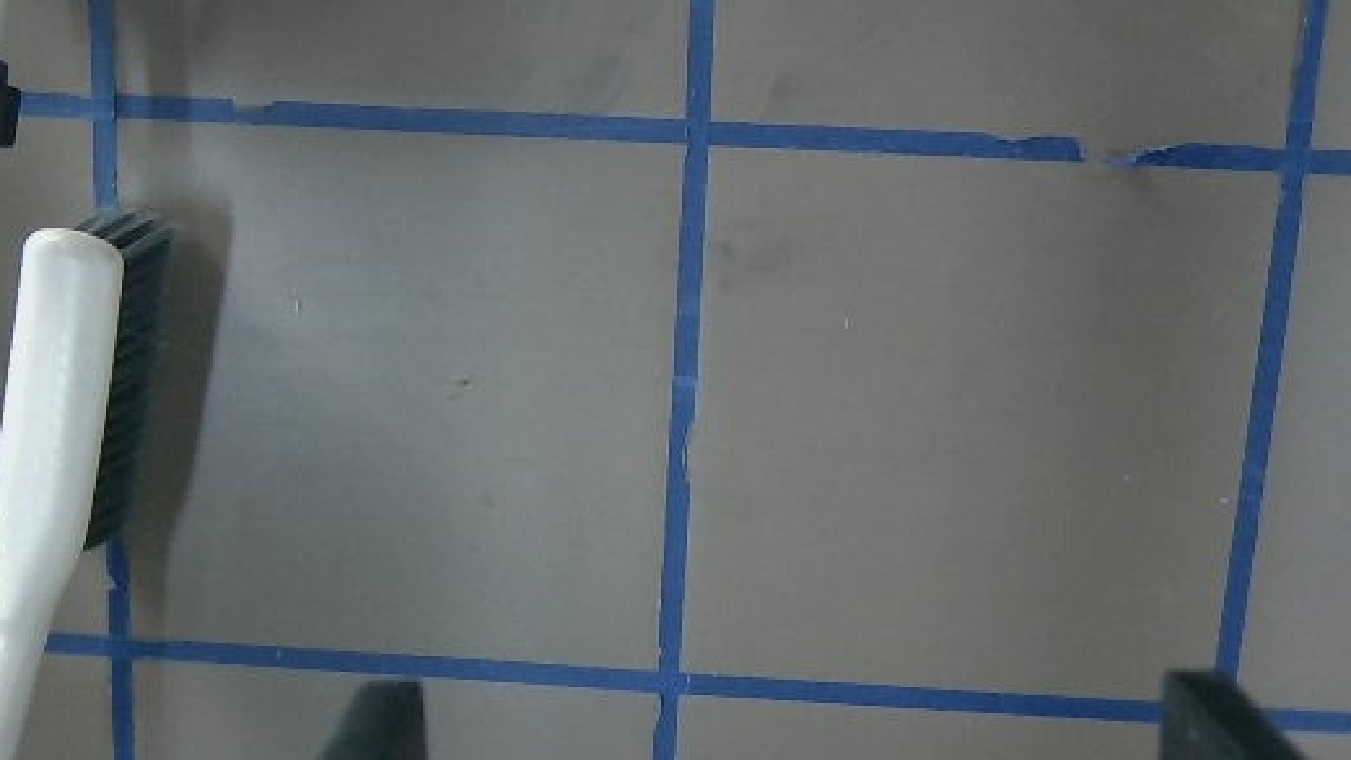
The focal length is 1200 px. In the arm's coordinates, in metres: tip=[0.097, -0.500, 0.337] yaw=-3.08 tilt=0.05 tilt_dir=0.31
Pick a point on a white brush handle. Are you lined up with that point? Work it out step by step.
White brush handle: at (73, 273)
Where the gripper would land: (771, 321)
Error right in the picture ≈ -0.259 m
Error up in the picture ≈ 0.030 m
Picture right, in the arm's axes = (cos(yaw), sin(yaw)) = (cos(-3.08), sin(-3.08)) = (-0.998, -0.062)
Picture up, in the arm's axes = (-sin(yaw), cos(yaw)) = (0.062, -0.998)
Move = error right · picture right + error up · picture up = -0.259 · (-0.998, -0.062) + 0.030 · (0.062, -0.998) = (0.260, -0.014) m
Target = tip + move = (0.097, -0.500) + (0.260, -0.014) = (0.357, -0.514) m
Distance to move = √(0.260² + (-0.014)²) = 0.260 m
Lined up (within 0.02 m)? 0.260 ≥ 0.02, so no
